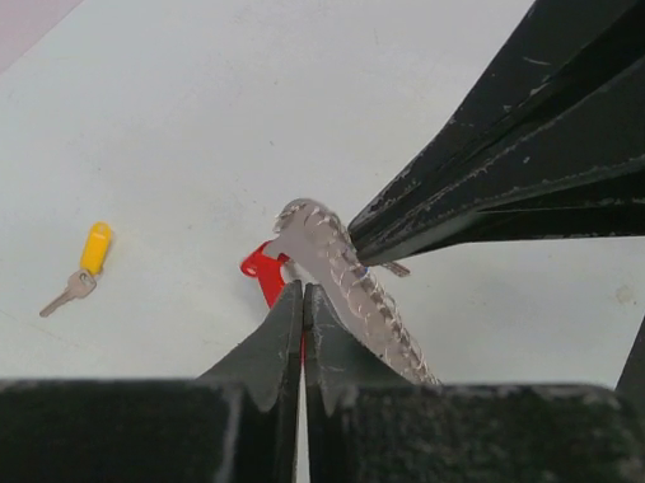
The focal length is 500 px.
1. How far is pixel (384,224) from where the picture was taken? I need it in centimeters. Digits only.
12.6
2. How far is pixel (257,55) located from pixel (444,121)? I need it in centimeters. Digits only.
21.4
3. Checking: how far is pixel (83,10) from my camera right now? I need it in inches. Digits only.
24.1
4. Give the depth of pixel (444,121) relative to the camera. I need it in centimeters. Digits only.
44.0
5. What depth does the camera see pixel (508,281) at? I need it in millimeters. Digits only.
362
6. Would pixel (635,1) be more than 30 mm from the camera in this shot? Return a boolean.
true
